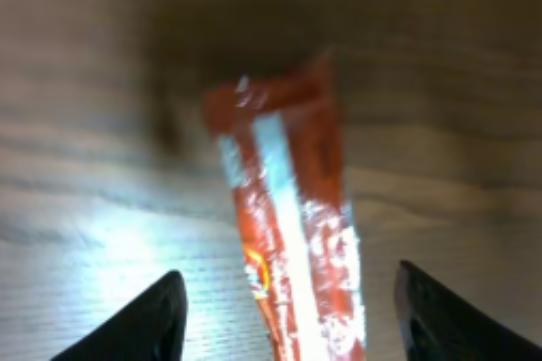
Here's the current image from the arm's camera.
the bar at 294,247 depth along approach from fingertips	39 mm
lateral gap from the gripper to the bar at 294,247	5 mm right
